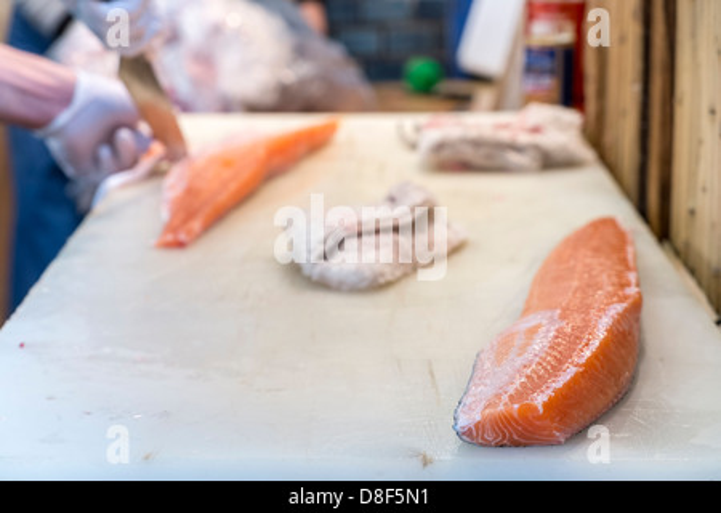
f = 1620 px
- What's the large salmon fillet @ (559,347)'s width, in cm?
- Approximately 14.4 cm
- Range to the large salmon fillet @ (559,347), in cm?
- Approximately 180.8 cm
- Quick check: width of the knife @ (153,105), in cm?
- Approximately 4.9 cm
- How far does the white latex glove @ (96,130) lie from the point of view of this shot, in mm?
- Approximately 2565 mm
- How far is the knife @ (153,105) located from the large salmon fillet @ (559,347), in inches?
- Approximately 36.1 in
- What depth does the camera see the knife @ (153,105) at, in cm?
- Approximately 247.0 cm
